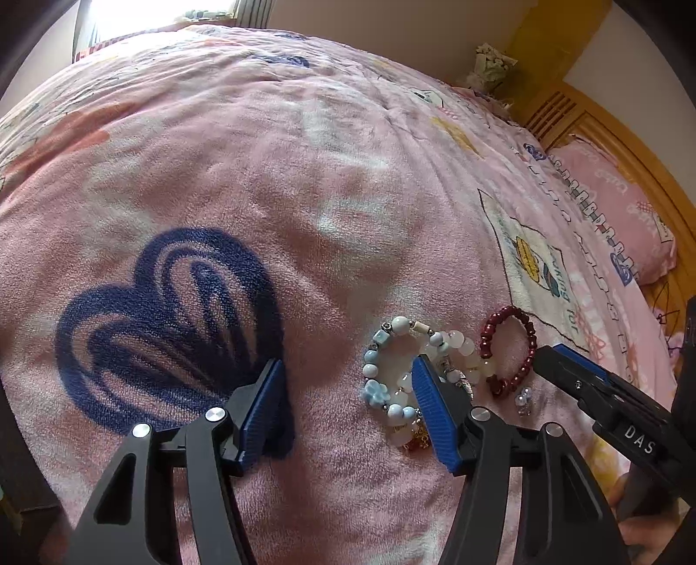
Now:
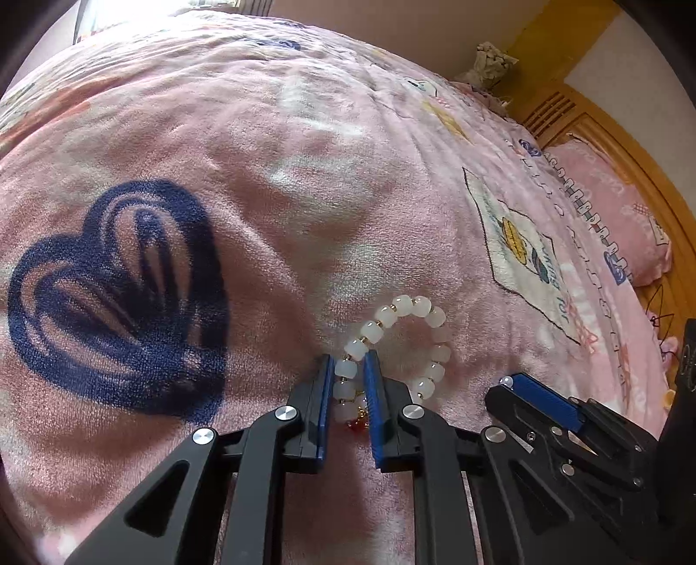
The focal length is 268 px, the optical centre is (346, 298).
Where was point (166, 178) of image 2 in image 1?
[215, 227]
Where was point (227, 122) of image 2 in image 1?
[263, 161]
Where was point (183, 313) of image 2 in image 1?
[254, 365]
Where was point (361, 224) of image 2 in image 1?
[401, 265]
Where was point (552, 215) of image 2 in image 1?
[560, 224]
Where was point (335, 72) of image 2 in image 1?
[348, 92]
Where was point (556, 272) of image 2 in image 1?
[565, 284]
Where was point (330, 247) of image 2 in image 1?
[378, 292]
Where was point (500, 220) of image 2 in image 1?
[515, 240]
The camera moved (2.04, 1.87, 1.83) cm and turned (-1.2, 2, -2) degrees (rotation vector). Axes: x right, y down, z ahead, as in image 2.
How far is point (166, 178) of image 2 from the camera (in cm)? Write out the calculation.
Same point in image 1: (215, 227)
Lens distortion: too large to triangulate
Depth ≈ 10.4 cm
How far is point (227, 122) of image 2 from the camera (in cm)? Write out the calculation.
Same point in image 1: (263, 161)
Lens distortion: too large to triangulate
Depth ≈ 14.0 cm
